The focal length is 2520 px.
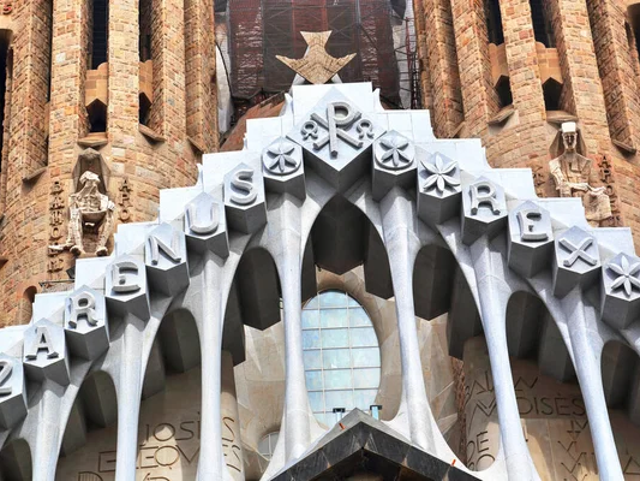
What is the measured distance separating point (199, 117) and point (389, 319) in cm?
380

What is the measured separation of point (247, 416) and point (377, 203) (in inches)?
184

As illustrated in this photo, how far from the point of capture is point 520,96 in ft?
109

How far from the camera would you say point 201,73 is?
113 ft

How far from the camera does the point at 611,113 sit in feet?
110

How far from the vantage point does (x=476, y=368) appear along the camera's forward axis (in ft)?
94.1

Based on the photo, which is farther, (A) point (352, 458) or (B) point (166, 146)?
(B) point (166, 146)

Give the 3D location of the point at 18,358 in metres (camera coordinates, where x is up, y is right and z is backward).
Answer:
(-1.26, -3.22, -26.94)

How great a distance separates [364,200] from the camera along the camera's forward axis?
28471 millimetres

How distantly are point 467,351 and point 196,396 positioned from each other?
3.17m

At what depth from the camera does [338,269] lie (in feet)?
95.4

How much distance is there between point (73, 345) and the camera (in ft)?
89.0

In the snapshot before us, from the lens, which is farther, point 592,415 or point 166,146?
point 166,146

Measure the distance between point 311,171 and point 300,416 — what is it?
10.7 ft

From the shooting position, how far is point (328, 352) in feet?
109

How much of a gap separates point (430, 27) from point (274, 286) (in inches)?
312

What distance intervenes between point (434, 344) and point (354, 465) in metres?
6.34

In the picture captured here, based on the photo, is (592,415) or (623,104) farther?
(623,104)

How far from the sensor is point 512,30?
111ft

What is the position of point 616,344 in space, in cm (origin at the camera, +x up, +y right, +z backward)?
(-114, 325, -2761)

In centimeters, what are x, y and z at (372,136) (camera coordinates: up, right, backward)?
(117, 60, -2842)
